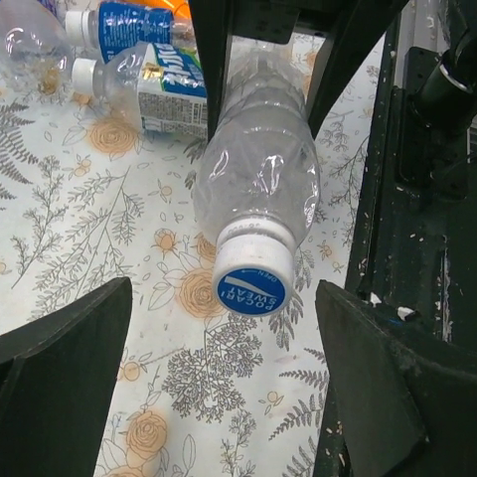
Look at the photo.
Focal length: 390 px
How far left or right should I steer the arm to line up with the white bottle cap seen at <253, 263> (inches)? Right 0.4 in
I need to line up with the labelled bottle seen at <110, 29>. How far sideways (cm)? Left 10.3 cm
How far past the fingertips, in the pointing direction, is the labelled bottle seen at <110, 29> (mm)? ~279 mm
